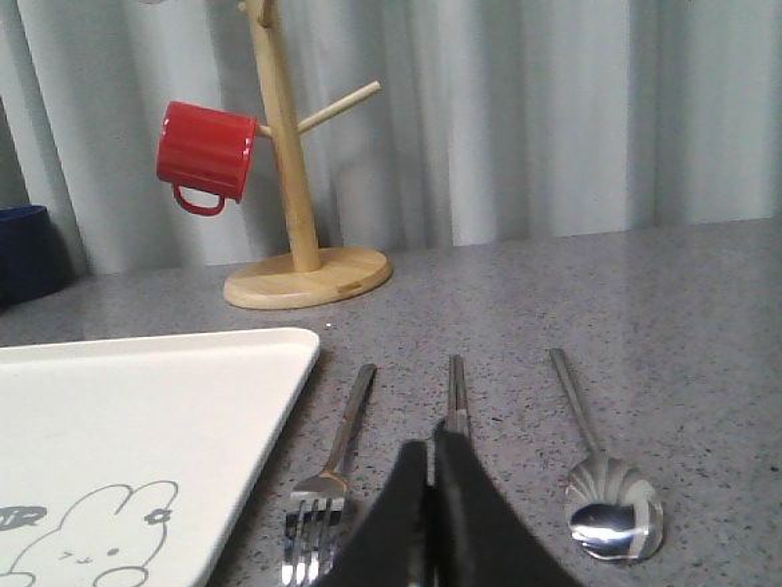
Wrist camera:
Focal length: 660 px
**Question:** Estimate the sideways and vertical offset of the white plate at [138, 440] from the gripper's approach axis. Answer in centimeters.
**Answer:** Shift 15.7 centimeters to the left and 12.1 centimeters down.

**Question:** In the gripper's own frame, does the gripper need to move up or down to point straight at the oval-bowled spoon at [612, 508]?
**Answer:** Go down.

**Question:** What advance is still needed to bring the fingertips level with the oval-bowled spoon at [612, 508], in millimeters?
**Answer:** 114 millimeters.

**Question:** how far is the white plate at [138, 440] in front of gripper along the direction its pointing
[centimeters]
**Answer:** Around 20.7 centimeters forward.

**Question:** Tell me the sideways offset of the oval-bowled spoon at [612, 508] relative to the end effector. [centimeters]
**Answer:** Estimate: 6.9 centimeters to the right.

